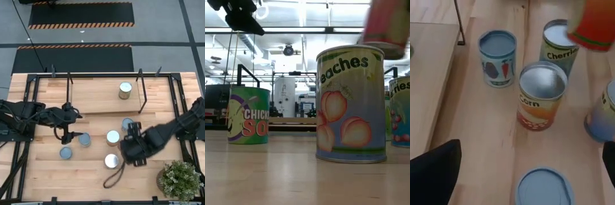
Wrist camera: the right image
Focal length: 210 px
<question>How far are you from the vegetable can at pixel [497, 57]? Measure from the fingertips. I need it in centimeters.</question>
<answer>Around 25.4 cm, I'd say.</answer>
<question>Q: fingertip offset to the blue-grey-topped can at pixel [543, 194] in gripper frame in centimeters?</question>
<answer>It needs 1.9 cm to the right, 11.0 cm down and 9.4 cm forward.</answer>
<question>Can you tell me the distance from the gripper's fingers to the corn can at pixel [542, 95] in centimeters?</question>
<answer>It's 17.7 cm.</answer>
